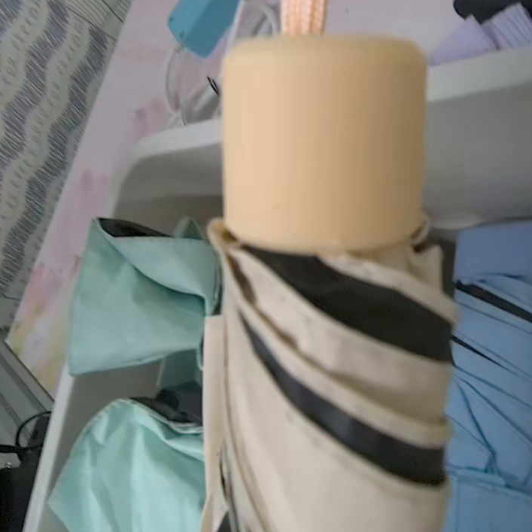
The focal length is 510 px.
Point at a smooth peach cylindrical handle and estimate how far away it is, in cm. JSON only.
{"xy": [322, 95], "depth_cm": 5.5}
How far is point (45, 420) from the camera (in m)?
0.501
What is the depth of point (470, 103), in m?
0.152
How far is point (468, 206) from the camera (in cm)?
22.5
